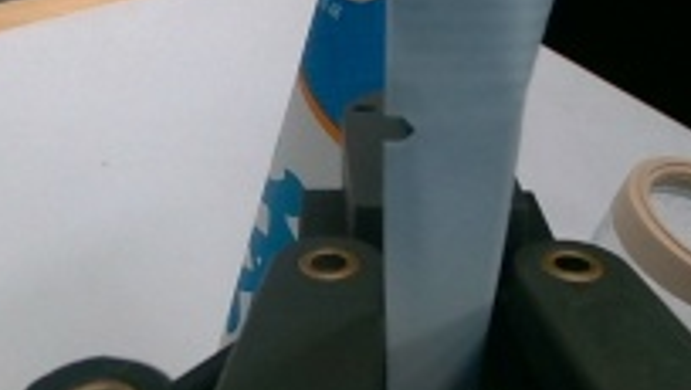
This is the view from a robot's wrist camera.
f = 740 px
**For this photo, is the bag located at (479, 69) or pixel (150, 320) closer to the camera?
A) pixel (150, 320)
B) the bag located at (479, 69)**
B

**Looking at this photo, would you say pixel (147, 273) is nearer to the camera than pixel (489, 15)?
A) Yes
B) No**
B

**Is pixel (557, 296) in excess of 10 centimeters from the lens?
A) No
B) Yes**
A

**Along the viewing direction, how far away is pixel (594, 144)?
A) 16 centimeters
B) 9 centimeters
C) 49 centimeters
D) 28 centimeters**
C

